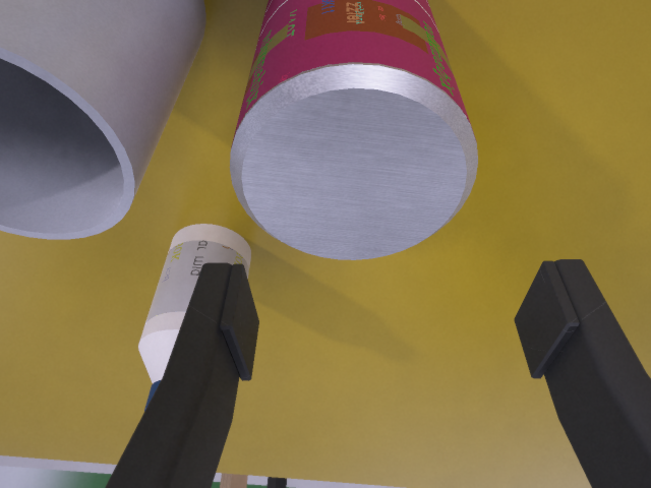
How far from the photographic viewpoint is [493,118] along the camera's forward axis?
239mm

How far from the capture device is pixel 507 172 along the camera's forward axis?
0.27 m

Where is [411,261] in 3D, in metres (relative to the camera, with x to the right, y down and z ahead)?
(0.065, 0.013, 0.332)

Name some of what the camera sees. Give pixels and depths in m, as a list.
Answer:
- mug (28, 130): 0.173 m
- can (352, 128): 0.117 m

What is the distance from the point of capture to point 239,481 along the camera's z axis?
91.09 inches

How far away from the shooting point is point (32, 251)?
1.082ft

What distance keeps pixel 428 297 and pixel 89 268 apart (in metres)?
0.27

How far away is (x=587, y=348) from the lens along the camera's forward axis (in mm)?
81

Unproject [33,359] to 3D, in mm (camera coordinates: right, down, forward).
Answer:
(-288, 114, 455)

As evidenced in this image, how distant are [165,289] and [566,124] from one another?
0.815ft

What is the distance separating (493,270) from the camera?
339 millimetres

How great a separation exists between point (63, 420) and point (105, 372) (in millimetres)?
170

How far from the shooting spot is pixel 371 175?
0.13m

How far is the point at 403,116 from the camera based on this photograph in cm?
11.4

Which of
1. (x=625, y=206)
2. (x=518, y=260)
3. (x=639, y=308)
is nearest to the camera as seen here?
(x=625, y=206)

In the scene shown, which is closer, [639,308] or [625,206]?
[625,206]

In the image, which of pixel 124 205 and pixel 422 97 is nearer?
pixel 422 97

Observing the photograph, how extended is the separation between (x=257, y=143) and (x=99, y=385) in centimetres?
47.9
